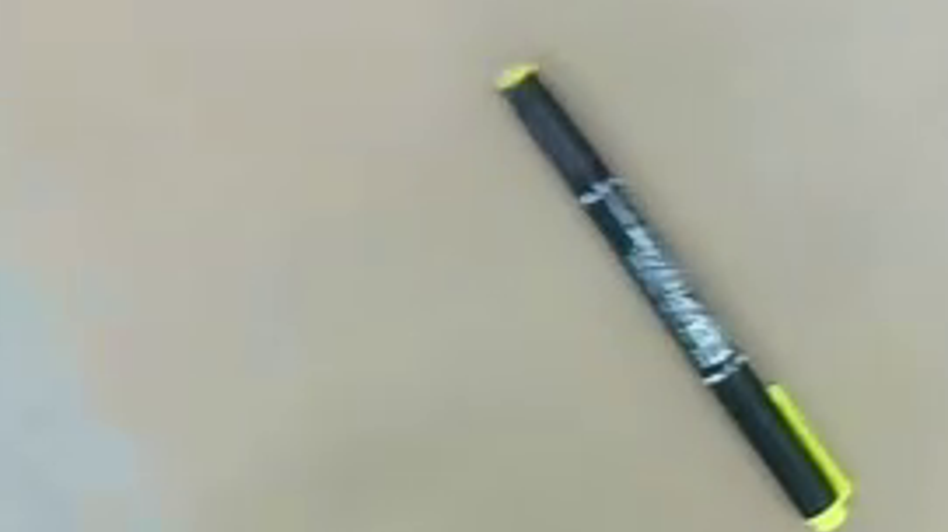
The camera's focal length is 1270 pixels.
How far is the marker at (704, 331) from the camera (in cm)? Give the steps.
Real span ≈ 13.4 cm
Endpoints: (513, 71), (842, 519)
Span in the image = √((842 − 513)² + (519 − 71)²) = 556 px
Depth = focal length × real span / span in the image = 1270 × 13.4 / 556 = 30.6 cm
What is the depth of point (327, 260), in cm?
31.5
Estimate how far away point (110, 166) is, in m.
0.320
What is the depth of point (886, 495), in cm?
30.5
